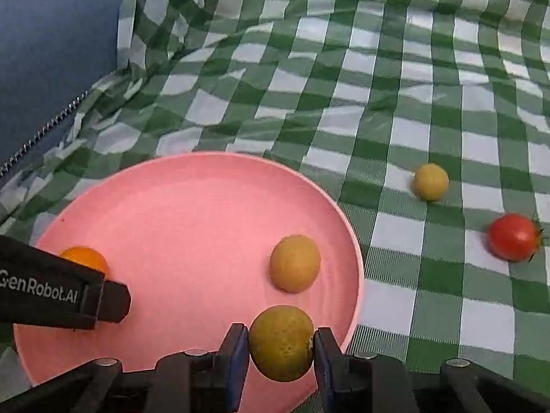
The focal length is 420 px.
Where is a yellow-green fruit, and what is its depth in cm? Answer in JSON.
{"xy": [282, 332], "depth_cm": 13.8}
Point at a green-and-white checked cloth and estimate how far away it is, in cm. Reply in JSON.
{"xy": [525, 28], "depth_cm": 43.2}
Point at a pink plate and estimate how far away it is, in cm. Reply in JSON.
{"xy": [189, 230], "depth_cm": 26.8}
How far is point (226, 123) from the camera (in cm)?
35.6
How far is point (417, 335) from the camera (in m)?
0.220
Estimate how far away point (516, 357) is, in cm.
20.2
